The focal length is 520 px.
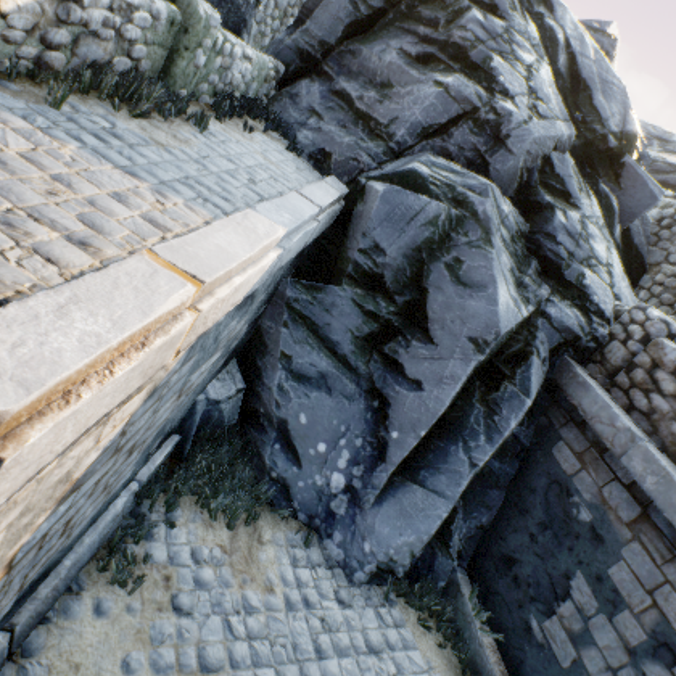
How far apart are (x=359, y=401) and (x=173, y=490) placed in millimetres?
2499

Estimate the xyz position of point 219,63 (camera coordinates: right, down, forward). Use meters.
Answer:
(-1.65, -3.85, 6.95)

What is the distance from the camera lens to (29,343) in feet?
5.97

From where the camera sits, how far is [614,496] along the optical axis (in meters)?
6.28

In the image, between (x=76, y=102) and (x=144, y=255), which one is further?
(x=76, y=102)

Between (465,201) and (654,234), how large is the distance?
4793mm

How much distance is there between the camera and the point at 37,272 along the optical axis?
234 centimetres

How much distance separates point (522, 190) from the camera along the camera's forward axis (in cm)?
789

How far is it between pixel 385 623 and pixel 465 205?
5275mm

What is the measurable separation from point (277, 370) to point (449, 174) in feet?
11.7

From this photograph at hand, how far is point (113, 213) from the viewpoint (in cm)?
318

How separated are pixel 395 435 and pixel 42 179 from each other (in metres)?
4.99

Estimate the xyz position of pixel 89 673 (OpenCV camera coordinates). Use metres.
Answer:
(-1.99, 2.66, 4.25)

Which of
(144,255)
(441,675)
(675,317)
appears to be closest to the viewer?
(144,255)

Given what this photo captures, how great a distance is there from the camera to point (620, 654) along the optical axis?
5534mm

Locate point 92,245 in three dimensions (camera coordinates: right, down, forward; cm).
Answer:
(-134, -51, 277)

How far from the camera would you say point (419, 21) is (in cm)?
854

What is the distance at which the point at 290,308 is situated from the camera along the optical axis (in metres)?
6.57

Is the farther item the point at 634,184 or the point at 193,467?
the point at 634,184

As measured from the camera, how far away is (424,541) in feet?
21.5

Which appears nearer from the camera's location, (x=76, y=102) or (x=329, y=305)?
(x=76, y=102)

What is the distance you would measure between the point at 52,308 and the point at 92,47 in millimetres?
3820

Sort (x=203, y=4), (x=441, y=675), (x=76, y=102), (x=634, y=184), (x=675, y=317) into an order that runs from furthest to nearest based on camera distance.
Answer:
(x=634, y=184) > (x=675, y=317) > (x=441, y=675) > (x=203, y=4) > (x=76, y=102)
